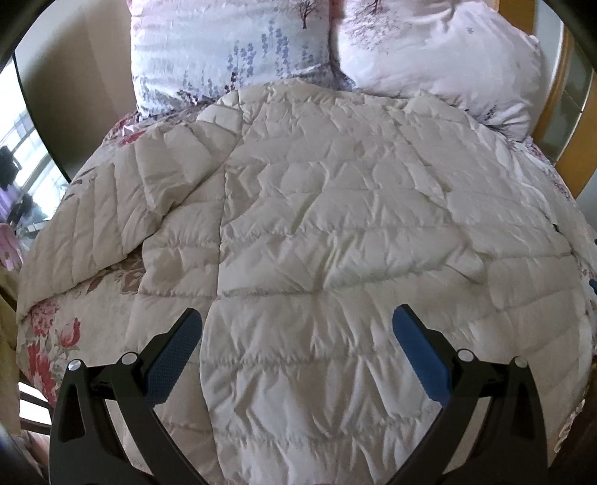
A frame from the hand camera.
Query: How far is the spot at (309, 213) located from the spot at (187, 286), in inches? Reply in plain English.
Result: roughly 4 inches
Query: Let me know the depth of the spot at (223, 275). Use inches. Reply in plain English.
Result: Its depth is about 6 inches.
Query: I'd like the distance from the camera to the spot at (163, 174). Use inches. Reply in plain English.
Result: Its depth is about 8 inches.
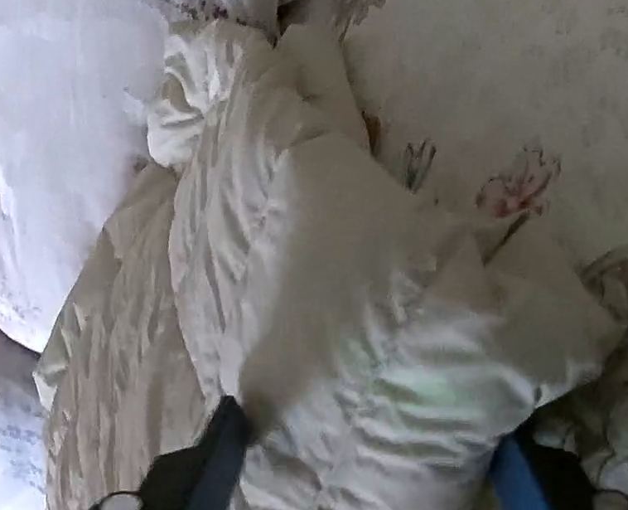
Query: How far is the spot at (475, 308) located from the spot at (525, 187), in inches? Reply in plain English.
Result: roughly 2 inches
Query: Let me know the depth of the spot at (355, 391). Use inches. Reply in plain English.
Result: Its depth is about 4 inches.
Query: I'd like the distance from the camera to the spot at (525, 187). Use inches. Reply in plain English.
Result: Its depth is about 5 inches.
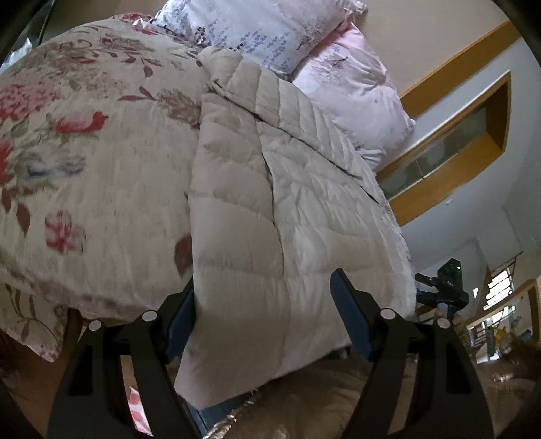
Query: How far is the spot at (253, 116) located from the spot at (287, 347), in inches? Reply in plain English.
Result: roughly 10 inches
Query: Let me know the depth of the spot at (343, 204). Use inches. Reply in plain English.
Result: Its depth is about 11 inches.
Query: I'd like the distance from the camera to the spot at (287, 347). Use inches. Reply in plain English.
Result: Its depth is about 5 inches.
